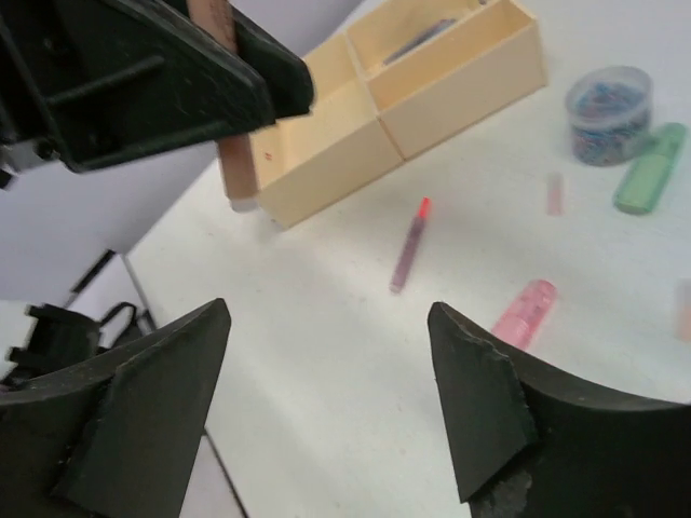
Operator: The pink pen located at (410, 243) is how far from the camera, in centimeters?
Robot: 41.1cm
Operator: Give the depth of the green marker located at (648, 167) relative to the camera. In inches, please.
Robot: 12.7in
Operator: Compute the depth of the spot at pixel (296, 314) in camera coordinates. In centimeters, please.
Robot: 44.6cm
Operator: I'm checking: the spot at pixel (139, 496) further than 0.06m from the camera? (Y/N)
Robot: Y
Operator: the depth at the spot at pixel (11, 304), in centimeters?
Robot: 39.9cm
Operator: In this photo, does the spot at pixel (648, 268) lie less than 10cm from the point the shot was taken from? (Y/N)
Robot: N
